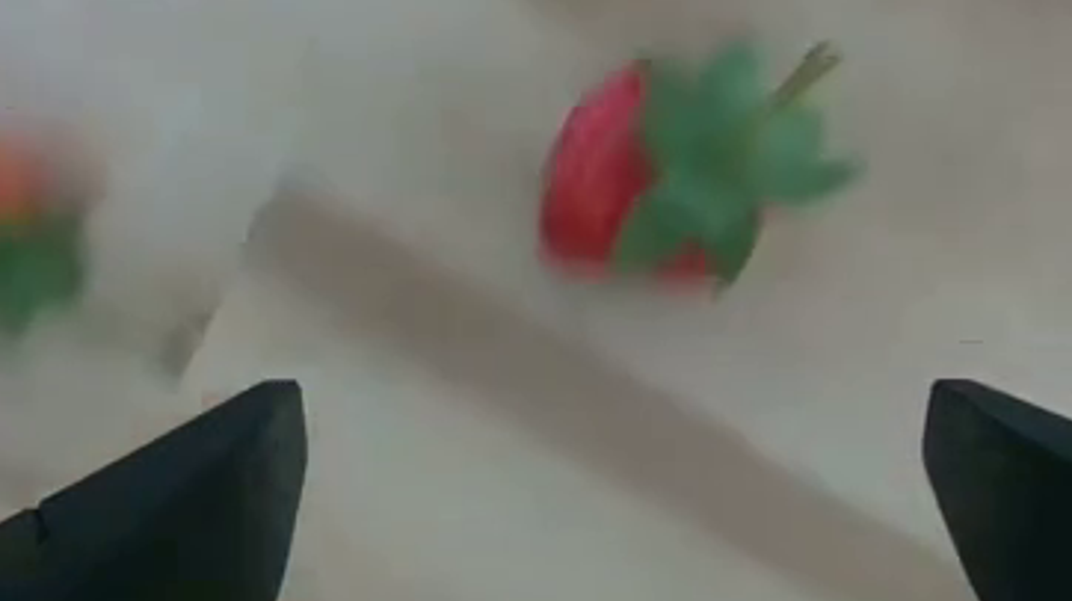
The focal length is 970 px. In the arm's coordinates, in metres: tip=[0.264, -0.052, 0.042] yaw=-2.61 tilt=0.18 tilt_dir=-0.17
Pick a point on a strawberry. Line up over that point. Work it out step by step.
Strawberry: at (679, 173)
Where the gripper would land: (662, 294)
Gap right in the picture ~ 0.003 m
Gap up in the picture ~ 0.024 m
Picture right, in the arm's axes = (cos(yaw), sin(yaw)) = (cos(-2.61), sin(-2.61)) = (-0.862, -0.507)
Picture up, in the arm's axes = (-sin(yaw), cos(yaw)) = (0.507, -0.862)
Move = gap right * picture right + gap up * picture up = 0.003 * (-0.862, -0.507) + 0.024 * (0.507, -0.862) = (0.010, -0.022) m
Goal = tip + move = (0.264, -0.052) + (0.010, -0.022) = (0.274, -0.074) m
Distance to move = sqrt(0.010**2 + (-0.022)**2) = 0.024 m
Lined up to begin with (within 0.02 m)? 0.024 >= 0.02, so no
